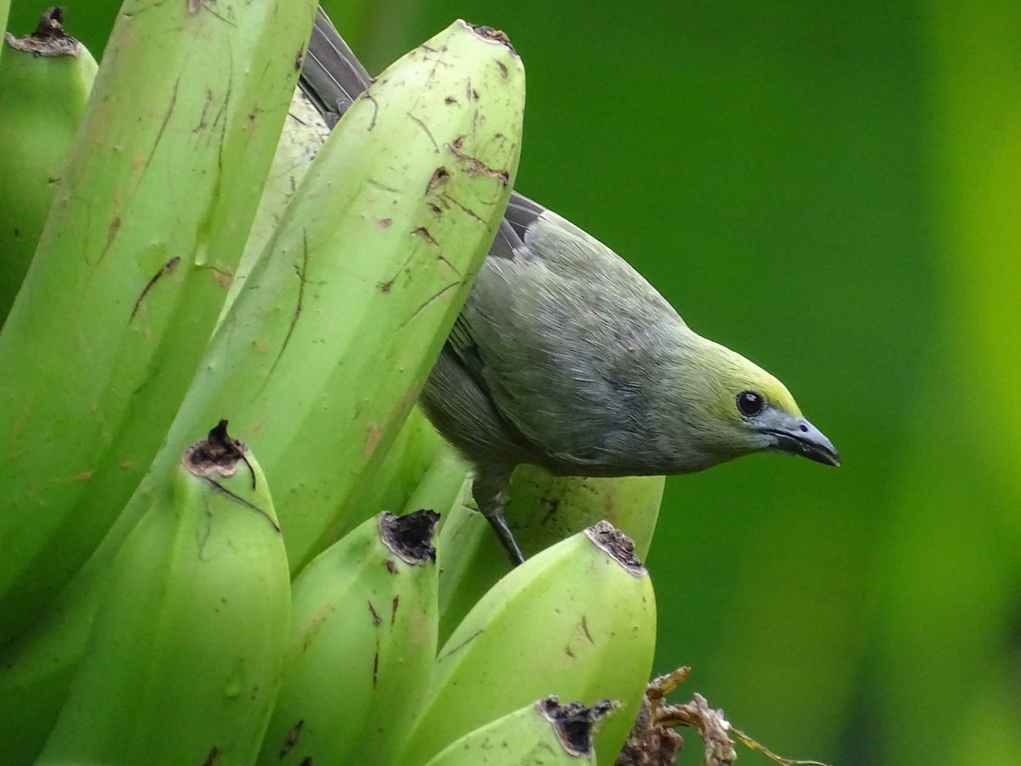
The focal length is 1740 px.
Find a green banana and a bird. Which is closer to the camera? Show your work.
Green banana: at (366, 279), depth ≈ 31.4 cm
Bird: at (577, 356), depth ≈ 46.3 cm
Comparison: 31.4 < 46.3
Closer: green banana
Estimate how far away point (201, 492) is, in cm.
27.4
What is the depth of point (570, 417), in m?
0.462
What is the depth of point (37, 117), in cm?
32.9
